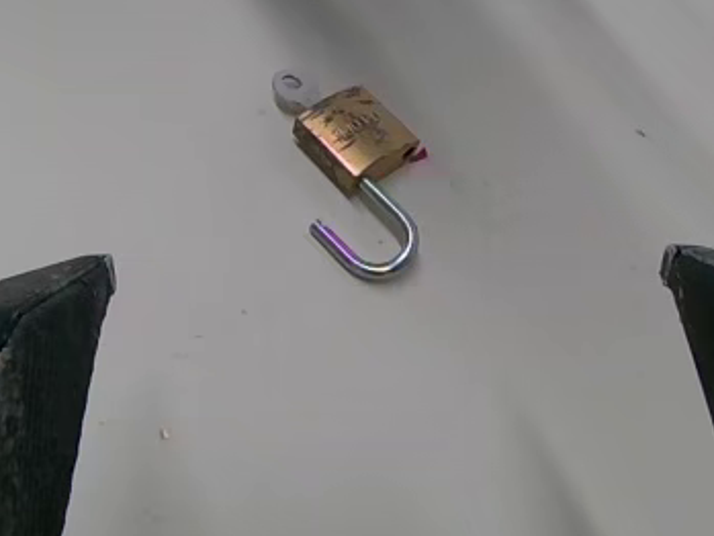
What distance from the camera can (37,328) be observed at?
0.254 ft

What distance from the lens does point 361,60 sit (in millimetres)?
226

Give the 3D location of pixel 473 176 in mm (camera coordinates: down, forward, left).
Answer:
(-24, 214, -31)

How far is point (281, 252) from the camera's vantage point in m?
0.188

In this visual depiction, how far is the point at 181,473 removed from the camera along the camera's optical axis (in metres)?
0.149

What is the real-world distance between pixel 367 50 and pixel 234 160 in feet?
0.192

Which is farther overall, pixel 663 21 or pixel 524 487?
pixel 663 21

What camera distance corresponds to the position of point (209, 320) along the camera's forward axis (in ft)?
0.570

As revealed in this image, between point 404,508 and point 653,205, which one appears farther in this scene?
point 653,205

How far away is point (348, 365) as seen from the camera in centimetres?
17.7

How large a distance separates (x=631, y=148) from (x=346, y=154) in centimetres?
8.8

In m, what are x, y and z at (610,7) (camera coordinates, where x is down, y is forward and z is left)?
(-0.087, 0.267, -0.084)

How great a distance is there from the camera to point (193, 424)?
15.7cm

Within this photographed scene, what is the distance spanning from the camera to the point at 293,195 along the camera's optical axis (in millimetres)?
197

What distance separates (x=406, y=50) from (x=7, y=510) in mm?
190

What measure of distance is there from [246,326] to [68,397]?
0.292 feet

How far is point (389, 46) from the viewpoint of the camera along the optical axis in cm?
23.2

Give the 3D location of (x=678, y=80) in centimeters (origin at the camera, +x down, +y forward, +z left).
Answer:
(-5.9, 25.4, -10.1)

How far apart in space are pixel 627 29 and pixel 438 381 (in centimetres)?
14.9
